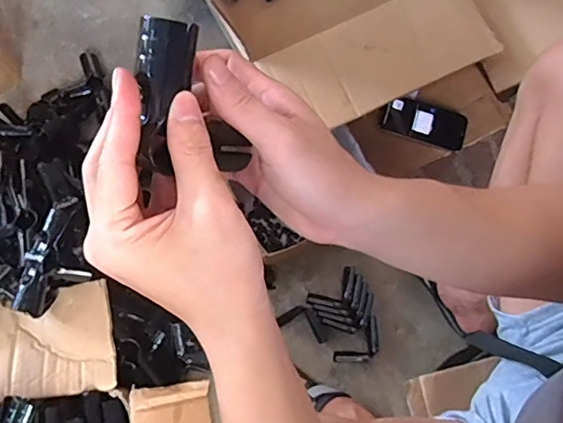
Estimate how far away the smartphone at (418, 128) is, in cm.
86.6
